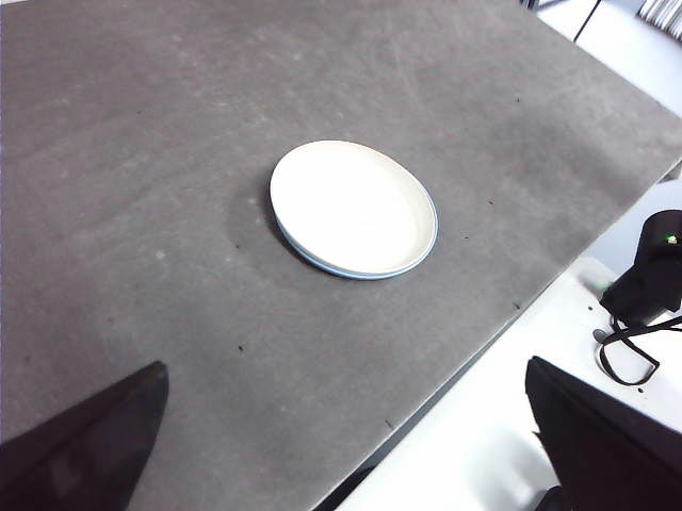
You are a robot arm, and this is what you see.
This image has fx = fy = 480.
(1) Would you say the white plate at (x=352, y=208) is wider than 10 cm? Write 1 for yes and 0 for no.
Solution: 1
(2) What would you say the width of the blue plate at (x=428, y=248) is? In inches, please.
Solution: 8.0
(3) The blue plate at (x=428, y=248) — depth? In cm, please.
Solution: 55.7
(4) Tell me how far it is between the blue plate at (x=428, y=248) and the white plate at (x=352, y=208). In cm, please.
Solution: 10.6
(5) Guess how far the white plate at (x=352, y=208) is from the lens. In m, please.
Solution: 0.588
